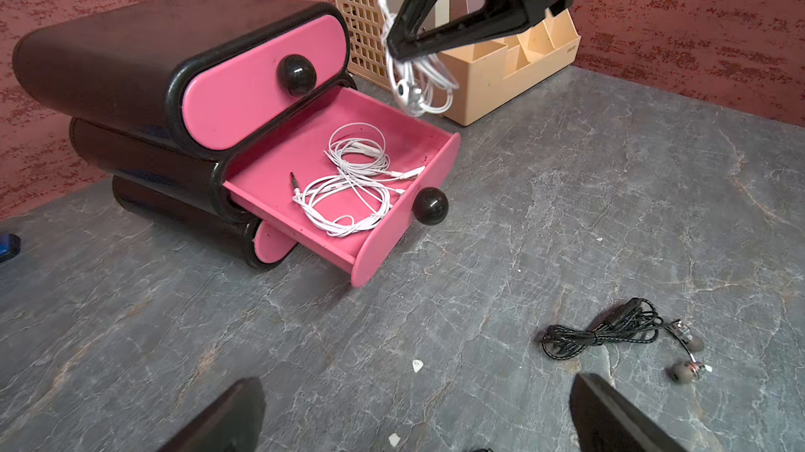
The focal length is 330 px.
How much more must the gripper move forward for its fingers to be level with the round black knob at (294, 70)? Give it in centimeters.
20.8 centimetres.
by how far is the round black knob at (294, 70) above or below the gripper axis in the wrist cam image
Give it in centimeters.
Up 6.3 centimetres.
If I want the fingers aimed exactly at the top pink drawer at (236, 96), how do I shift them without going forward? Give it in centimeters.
Left 13.0 centimetres, up 4.9 centimetres.
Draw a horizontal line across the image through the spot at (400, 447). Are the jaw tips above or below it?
Above.
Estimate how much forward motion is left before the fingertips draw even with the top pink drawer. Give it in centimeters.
18.1 centimetres.
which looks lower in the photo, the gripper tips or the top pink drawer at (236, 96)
The gripper tips.
